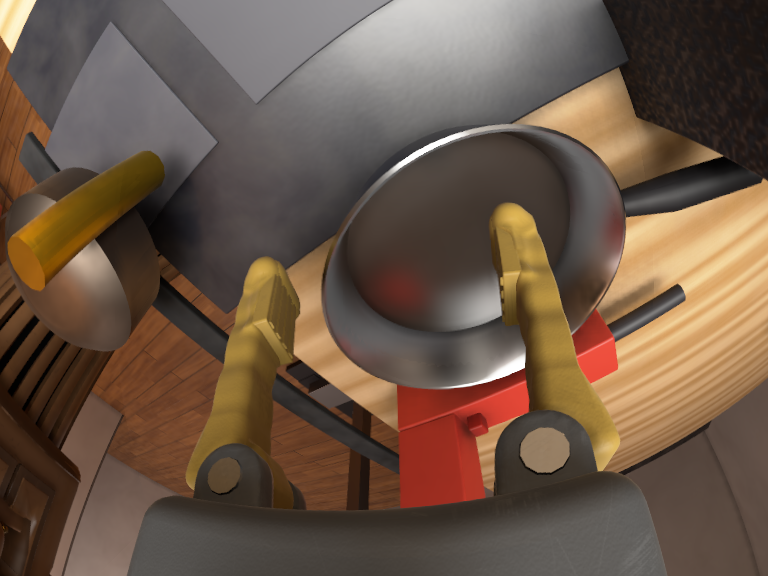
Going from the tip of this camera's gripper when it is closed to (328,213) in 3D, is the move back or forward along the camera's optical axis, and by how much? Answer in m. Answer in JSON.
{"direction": "forward", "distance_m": 0.052}

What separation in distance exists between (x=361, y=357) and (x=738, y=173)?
246mm

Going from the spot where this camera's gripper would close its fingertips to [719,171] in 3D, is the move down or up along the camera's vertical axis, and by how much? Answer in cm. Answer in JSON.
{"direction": "up", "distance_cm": 5.2}

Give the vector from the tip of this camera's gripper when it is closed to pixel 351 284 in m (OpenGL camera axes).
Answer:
(-0.020, -0.009, -0.066)

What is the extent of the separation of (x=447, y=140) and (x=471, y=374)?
0.16 meters

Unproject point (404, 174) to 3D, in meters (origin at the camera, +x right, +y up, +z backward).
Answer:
(0.010, 0.056, -0.164)

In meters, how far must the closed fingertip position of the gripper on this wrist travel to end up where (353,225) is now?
0.05

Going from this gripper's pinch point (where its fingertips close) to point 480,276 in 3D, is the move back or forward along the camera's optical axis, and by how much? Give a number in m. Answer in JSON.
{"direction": "forward", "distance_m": 0.080}

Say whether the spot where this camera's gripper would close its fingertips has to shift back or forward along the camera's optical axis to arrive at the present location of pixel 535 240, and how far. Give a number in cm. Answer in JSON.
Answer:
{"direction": "back", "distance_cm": 3.1}

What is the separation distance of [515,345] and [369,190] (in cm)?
16.3

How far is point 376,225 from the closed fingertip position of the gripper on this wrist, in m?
0.05

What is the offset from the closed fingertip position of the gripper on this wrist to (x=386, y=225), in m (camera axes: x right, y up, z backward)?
(0.000, 0.023, -0.047)

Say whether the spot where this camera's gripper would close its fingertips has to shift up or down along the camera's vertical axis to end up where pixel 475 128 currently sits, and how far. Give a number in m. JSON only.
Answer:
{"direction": "up", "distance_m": 0.048}

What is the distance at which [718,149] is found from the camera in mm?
96

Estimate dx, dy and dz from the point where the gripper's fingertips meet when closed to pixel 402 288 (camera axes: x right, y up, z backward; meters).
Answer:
(0.010, -0.011, -0.077)

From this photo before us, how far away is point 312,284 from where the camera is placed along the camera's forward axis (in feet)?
0.77

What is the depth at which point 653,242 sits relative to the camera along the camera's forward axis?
0.684 ft

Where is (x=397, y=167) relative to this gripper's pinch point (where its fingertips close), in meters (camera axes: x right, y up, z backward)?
(0.004, 0.033, 0.016)

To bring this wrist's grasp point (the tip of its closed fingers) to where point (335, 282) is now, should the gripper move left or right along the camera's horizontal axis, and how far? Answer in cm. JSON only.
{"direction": "left", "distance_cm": 2.5}

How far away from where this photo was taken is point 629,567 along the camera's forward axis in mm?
23
